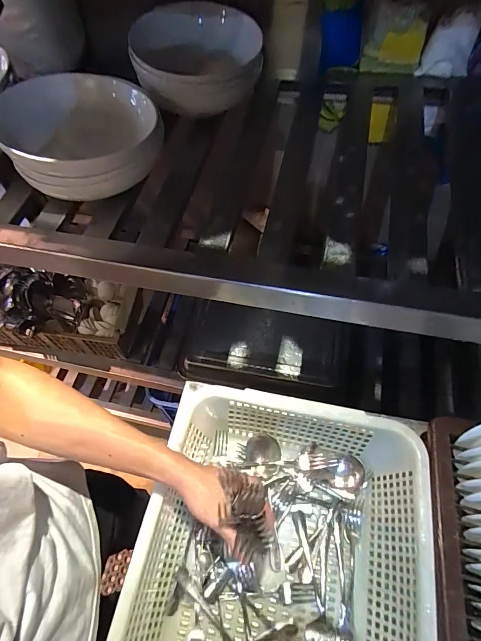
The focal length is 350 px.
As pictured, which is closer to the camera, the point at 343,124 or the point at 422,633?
the point at 422,633

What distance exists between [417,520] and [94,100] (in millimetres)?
730

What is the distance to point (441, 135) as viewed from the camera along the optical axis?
28.31 inches

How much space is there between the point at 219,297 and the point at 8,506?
12.29 inches

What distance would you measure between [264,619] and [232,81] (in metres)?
0.773

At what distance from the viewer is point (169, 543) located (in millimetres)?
460

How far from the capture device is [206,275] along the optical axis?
426 millimetres

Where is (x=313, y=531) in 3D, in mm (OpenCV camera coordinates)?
(111, 329, 506)

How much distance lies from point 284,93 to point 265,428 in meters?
0.608

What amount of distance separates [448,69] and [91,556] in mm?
925

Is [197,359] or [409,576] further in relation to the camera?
[197,359]

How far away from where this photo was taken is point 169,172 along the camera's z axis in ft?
1.829

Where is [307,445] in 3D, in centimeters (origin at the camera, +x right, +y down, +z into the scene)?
(10.8, 21.2, 55.6)

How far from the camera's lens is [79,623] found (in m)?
0.378

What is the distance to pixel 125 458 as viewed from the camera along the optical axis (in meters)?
0.368

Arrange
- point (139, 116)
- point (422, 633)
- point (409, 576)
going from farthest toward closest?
point (139, 116) → point (409, 576) → point (422, 633)

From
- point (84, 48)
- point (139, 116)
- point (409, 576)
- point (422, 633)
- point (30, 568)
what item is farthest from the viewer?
point (84, 48)

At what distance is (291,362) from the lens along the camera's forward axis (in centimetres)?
76.8

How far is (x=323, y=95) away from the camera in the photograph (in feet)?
2.257

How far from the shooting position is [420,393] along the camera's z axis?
0.789 meters

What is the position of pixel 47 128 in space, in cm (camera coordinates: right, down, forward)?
(-29.1, -27.9, 54.0)

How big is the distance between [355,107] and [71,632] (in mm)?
919

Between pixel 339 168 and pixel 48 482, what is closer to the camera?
pixel 48 482
